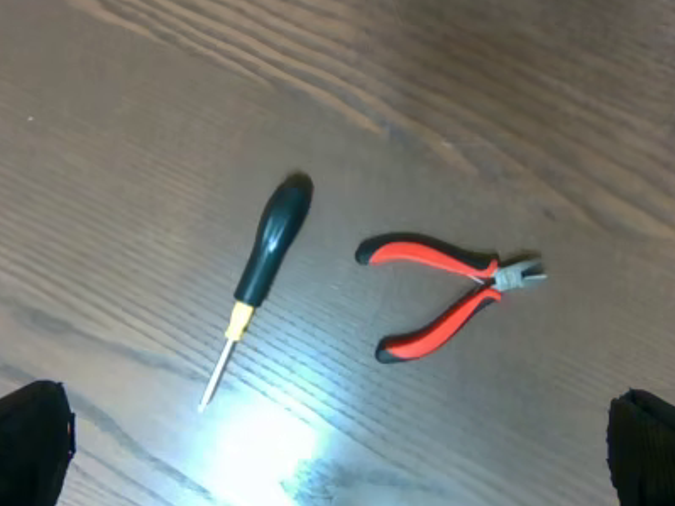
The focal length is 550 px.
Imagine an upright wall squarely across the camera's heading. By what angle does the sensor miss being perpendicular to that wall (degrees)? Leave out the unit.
6

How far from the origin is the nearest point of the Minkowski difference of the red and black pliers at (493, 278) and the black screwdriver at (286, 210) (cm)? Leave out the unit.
3.6

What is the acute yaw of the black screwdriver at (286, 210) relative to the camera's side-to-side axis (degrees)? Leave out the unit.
63

